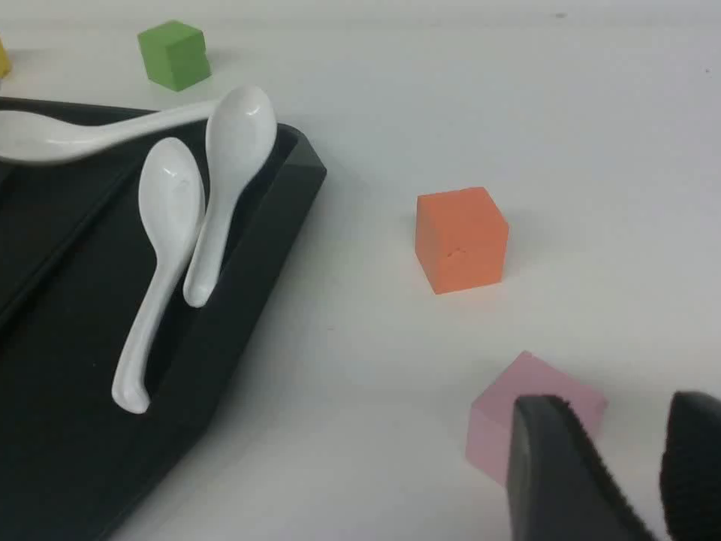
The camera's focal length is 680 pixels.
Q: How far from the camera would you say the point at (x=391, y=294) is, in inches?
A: I'd estimate 12.9 in.
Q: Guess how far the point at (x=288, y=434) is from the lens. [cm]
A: Looks like 26.8 cm.
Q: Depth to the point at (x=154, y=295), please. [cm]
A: I'd say 31.0 cm.
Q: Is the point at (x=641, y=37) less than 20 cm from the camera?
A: No
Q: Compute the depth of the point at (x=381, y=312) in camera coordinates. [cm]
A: 31.9 cm or so.
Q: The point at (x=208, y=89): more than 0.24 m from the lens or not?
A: Yes
